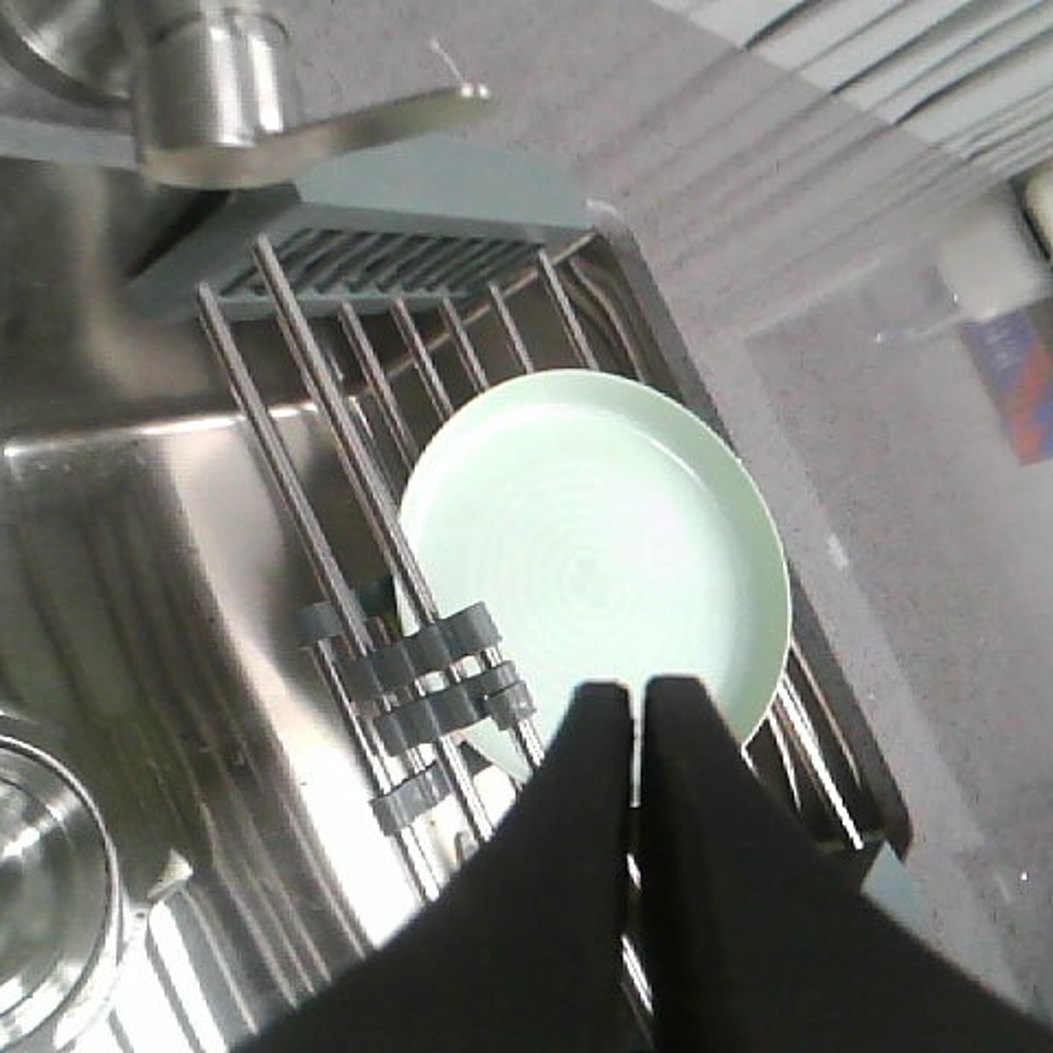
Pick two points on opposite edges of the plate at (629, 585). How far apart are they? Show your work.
Actual span ≈ 18.4 cm
Opposite edges: (479, 398), (750, 735)
Span in the image = √((750 - 479)² + (735 - 398)²) = 432 px
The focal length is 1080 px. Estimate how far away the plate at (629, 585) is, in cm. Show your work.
Distance from the camera = focal length × actual span / span in the image = 1080 × 18.4 / 432 = 46.0 cm
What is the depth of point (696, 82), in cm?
73.8
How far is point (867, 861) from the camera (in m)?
0.498
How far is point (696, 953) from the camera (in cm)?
6.9
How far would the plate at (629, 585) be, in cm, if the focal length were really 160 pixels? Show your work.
Distance from the camera = focal length × actual span / span in the image = 160 × 18.4 / 432 = 6.8 cm
